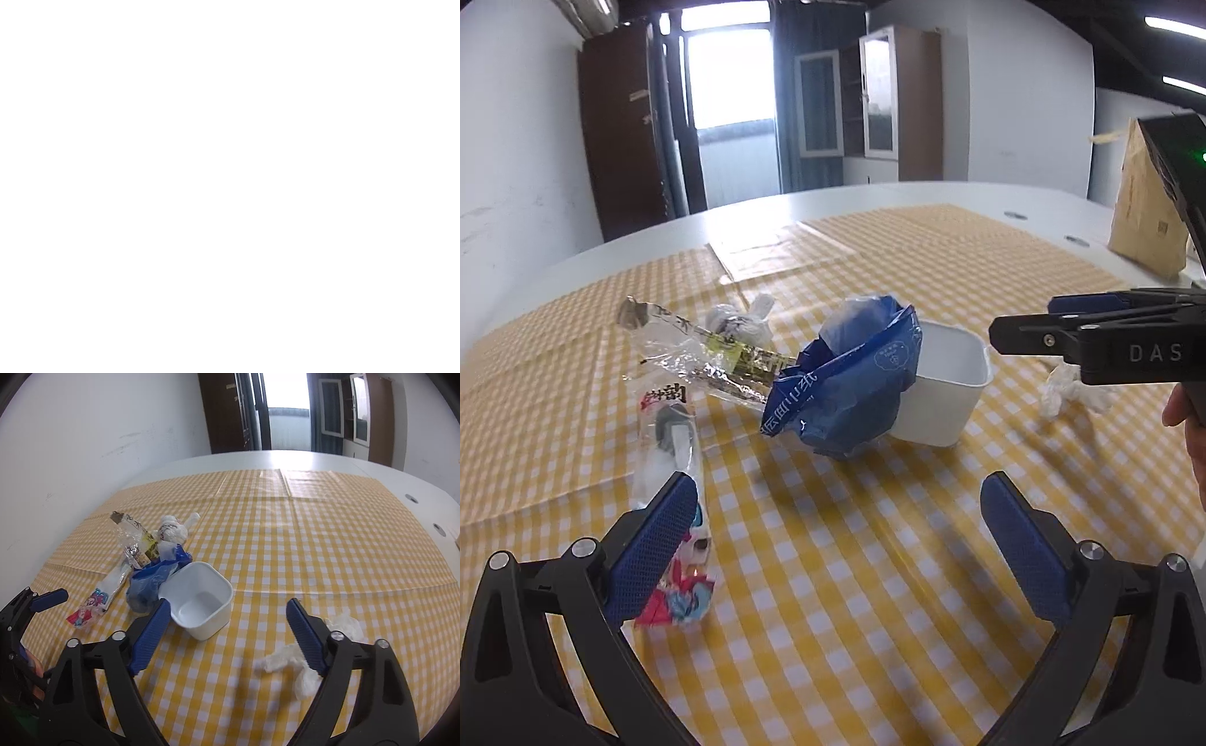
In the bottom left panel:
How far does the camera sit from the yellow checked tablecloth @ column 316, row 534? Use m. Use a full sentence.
The yellow checked tablecloth @ column 316, row 534 is at a depth of 0.295 m.

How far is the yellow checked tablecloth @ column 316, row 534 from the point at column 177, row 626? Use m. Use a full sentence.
Measured in 3D, the distance from the yellow checked tablecloth @ column 316, row 534 to the point at column 177, row 626 is 0.273 m.

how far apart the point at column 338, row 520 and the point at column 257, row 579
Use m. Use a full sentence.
Between the point at column 338, row 520 and the point at column 257, row 579, the distance is 0.231 m.

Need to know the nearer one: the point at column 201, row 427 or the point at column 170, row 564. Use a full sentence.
Looking at the point at column 201, row 427 and the point at column 170, row 564, what sits nearer the lens is the point at column 170, row 564.

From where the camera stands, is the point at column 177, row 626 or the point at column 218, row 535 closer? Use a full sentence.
Between the point at column 177, row 626 and the point at column 218, row 535, the one more in the foreground is the point at column 177, row 626.

